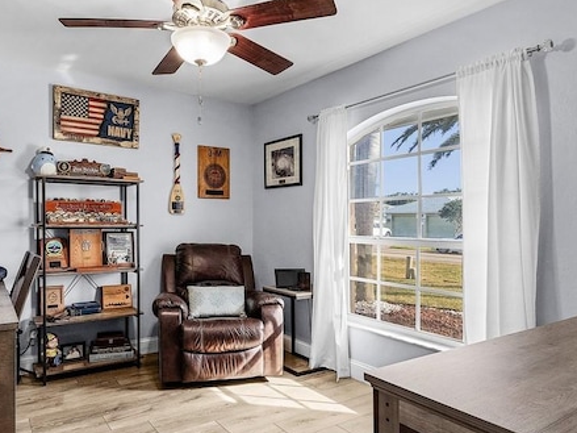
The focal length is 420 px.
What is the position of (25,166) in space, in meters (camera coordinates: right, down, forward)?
(-2.19, -0.42, 3.25)

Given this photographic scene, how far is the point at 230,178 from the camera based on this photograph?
442 centimetres

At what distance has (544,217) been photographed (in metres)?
2.42

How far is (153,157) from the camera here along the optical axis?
391 centimetres

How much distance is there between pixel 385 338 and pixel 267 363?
3.02 ft

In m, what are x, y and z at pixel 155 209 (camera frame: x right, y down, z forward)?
(-1.30, -0.06, 3.93)

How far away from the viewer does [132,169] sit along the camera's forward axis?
3.78m

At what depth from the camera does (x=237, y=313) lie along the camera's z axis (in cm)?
342

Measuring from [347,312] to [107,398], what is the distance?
194 cm

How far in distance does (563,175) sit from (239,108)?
3.06 m

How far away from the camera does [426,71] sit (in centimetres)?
297

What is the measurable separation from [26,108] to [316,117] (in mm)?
2467

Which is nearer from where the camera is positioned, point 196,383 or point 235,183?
point 196,383

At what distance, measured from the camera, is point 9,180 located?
3.18 m

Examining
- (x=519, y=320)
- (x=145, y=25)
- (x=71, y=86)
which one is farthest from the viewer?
(x=71, y=86)

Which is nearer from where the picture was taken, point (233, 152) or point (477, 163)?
point (477, 163)

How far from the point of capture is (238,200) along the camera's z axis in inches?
177

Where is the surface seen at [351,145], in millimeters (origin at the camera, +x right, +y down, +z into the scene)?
(520, -605, 3629)

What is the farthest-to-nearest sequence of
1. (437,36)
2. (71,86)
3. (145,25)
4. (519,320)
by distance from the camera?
(71,86), (437,36), (519,320), (145,25)

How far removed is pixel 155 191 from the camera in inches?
155

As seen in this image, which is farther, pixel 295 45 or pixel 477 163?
pixel 295 45

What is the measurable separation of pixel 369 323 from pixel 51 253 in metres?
2.61

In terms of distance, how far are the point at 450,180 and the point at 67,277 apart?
3.12 meters
